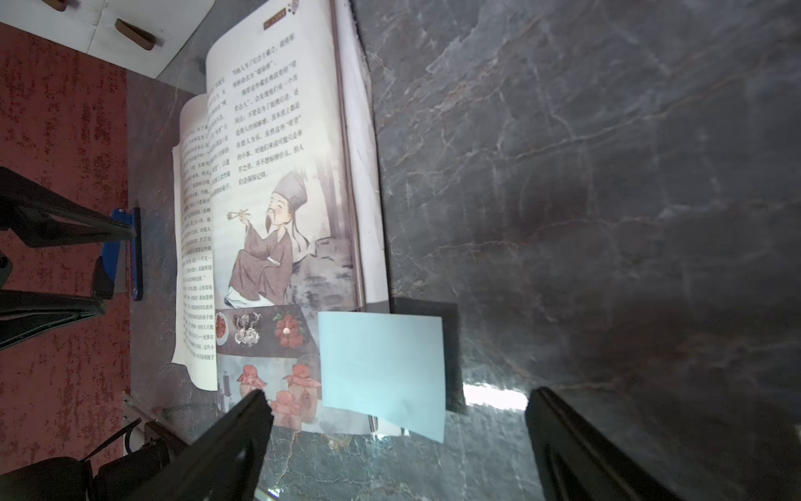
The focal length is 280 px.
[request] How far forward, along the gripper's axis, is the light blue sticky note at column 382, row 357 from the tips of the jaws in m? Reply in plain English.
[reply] The gripper's remaining advance to be level with the light blue sticky note at column 382, row 357 is 0.050 metres.
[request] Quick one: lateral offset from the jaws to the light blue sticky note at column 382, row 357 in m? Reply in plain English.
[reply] The left/right displacement of the light blue sticky note at column 382, row 357 relative to the tool tip is 0.008 metres left.
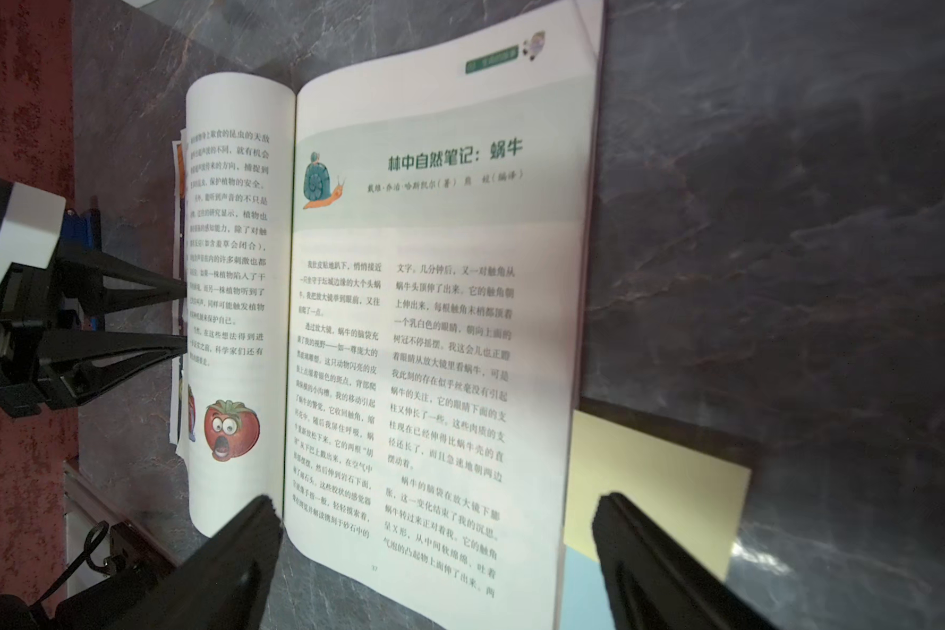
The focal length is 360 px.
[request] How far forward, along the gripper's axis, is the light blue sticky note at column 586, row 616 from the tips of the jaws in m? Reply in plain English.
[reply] The gripper's remaining advance to be level with the light blue sticky note at column 586, row 616 is 0.017 metres.
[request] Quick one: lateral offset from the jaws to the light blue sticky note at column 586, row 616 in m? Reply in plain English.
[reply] The left/right displacement of the light blue sticky note at column 586, row 616 relative to the tool tip is 0.062 metres right.
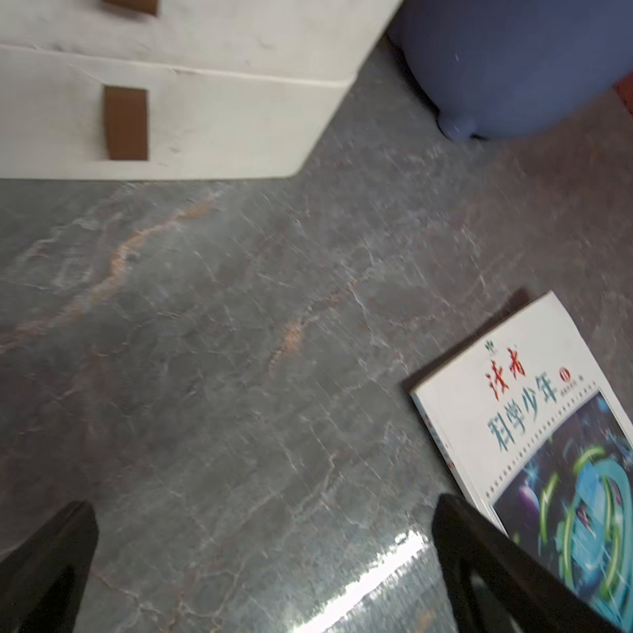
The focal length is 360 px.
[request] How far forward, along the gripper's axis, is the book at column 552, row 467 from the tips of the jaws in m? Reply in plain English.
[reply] The gripper's remaining advance to be level with the book at column 552, row 467 is 0.129 metres.
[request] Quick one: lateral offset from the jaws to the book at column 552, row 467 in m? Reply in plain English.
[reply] The left/right displacement of the book at column 552, row 467 relative to the tool tip is 0.218 metres right.
